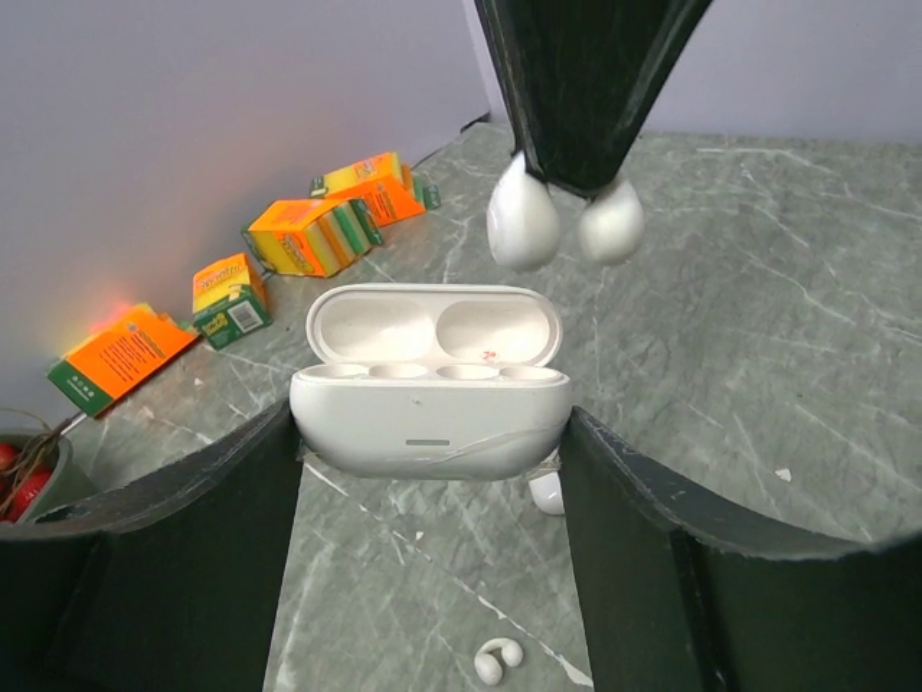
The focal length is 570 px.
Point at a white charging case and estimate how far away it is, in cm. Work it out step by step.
Position in the image: (434, 385)
Opposite edges: (291, 382), (569, 382)
Size in the image = 569 − 291 = 278 px
Physical size ≈ 6.4 cm
Distance from the camera = focal length × physical size / size in the image = 570 × 6.4 / 278 = 13.1 cm
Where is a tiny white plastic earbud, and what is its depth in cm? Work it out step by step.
Position in the image: (523, 224)
Opposite edges: (502, 177), (537, 267)
Size in the image = √((537 − 502)² + (267 − 177)²) = 97 px
Physical size ≈ 1.7 cm
Distance from the camera = focal length × physical size / size in the image = 570 × 1.7 / 97 = 10.0 cm
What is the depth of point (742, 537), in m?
0.07
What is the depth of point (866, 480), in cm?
33.6
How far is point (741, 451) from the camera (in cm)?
37.4
